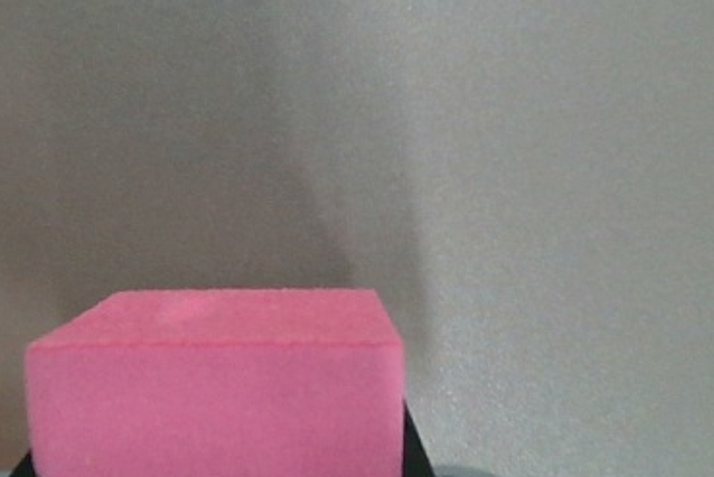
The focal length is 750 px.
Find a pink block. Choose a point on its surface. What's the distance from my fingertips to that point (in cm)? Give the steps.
Where the fingertips would meet: pixel (237, 422), depth: about 16.4 cm
Pink block: pixel (215, 427), depth: about 11.5 cm
Forward = object depth - fingertip depth = 11.5 - 16.4 = -4.9 cm
Right of the fingertips: about 0.0 cm
Down from the fingertips: about -1.7 cm
Total distance = sqrt(forward^2 + right^2 + down^2) = sqrt((-4.9)^2 + 0.0^2 + (-1.7)^2) = 5.2 cm
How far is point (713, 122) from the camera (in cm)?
19.3
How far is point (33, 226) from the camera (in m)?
0.196
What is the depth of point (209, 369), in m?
0.114
